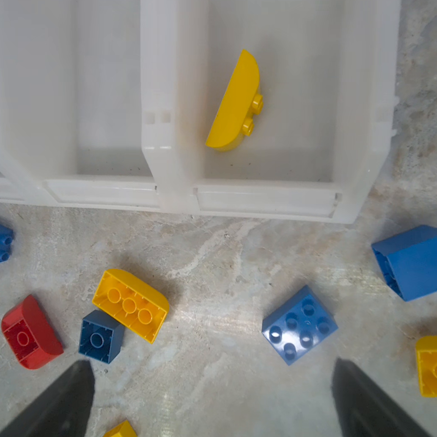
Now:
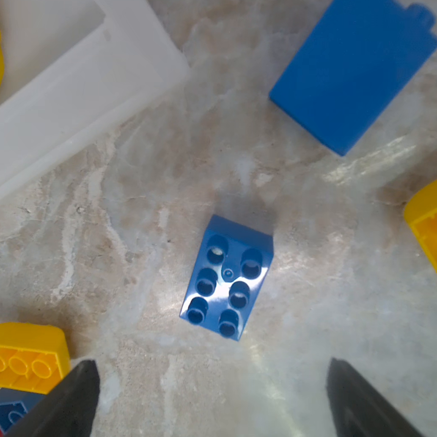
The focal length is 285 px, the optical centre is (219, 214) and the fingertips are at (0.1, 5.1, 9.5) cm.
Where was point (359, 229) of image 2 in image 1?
[383, 338]
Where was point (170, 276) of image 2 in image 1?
[257, 304]
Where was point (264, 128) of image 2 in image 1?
[360, 258]
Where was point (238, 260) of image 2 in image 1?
[315, 319]
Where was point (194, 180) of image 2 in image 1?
[306, 260]
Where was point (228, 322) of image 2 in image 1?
[290, 352]
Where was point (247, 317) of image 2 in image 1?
[301, 355]
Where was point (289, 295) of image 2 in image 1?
[324, 355]
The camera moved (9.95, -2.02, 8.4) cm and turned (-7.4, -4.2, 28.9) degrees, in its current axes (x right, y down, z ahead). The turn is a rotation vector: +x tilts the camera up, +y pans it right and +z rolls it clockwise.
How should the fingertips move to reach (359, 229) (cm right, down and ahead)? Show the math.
Same point in image 1: (383, 338)
Lens distortion: small
Without the rotation = (383, 338) rotated by (7.4, 4.2, -28.9) degrees = (439, 203)
Disparity in x = 439 - 359 = 80 px
Pixels from centre = 439 - 219 = 220 px
Depth = (focal length * move right - pixels from centre * move ahead) / disparity = (285 * 9.95 - 220 * 8.4) / 80 = (2835.75 - 1848) / 80 = 987.75 / 80 = 12.3 cm
Right of the camera = (x - centre x) * depth / focal length = (359 - 219) * 12.3 / 285 = 6.0 cm
Down from the camera = (y - centre y) * depth / focal length = (229 - 214) * 12.3 / 285 = 0.6 cm
From the fingertips = (right, down, depth) - fingertips = (6.0, 0.6, 12.3) - (0.1, 5.1, 9.5) = (5.9, -4.5, 2.8) cm
Between the fingers? no
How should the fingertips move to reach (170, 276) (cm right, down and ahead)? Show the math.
Same point in image 1: (257, 304)
Lens distortion: small
Without the rotation = (257, 304) rotated by (7.4, 4.2, -28.9) degrees = (306, 234)
Disparity in x = 306 - 170 = 136 px
Pixels from centre = 306 - 219 = 87 px
Depth = (focal length * move right - pixels from centre * move ahead) / disparity = (285 * 9.95 - 87 * 8.4) / 136 = (2835.75 - 730.8) / 136 = 2104.95 / 136 = 15.5 cm
Right of the camera ~ -2.7 cm
Down from the camera ~ 3.2 cm
From the fingertips = (right, down, depth) - fingertips = (-2.7, 3.2, 15.5) - (0.1, 5.1, 9.5) = (-2.8, -1.9, 6.0) cm
Between the fingers? no
